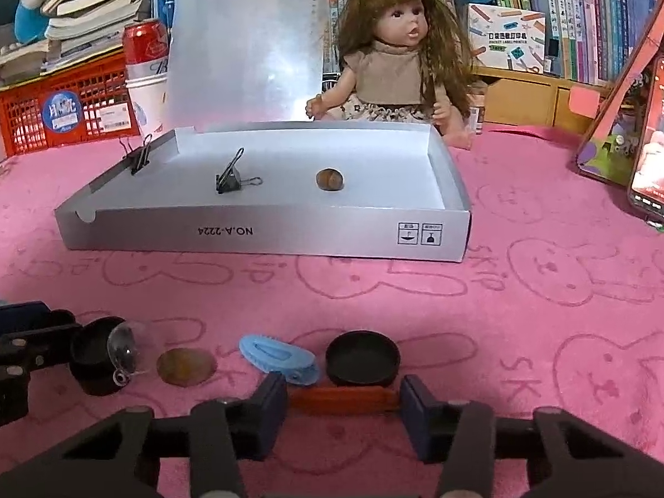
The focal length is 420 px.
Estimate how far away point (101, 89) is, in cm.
54.8
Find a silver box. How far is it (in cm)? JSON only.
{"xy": [264, 234], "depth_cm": 25.3}
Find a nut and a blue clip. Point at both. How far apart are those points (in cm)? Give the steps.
Nut: at (330, 178), depth ≈ 33.2 cm
Blue clip: at (277, 354), depth ≈ 17.9 cm
Gap across the image ≈ 11.7 cm
Depth gap = 33.2 − 17.9 = 15.3 cm
Total distance = √(gap across the image² + depth gap²) = √(11.7² + 15.3²) = 19.3 cm
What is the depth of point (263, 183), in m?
0.356
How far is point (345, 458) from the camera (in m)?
0.148
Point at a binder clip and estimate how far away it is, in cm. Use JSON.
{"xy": [230, 178], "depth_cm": 33.9}
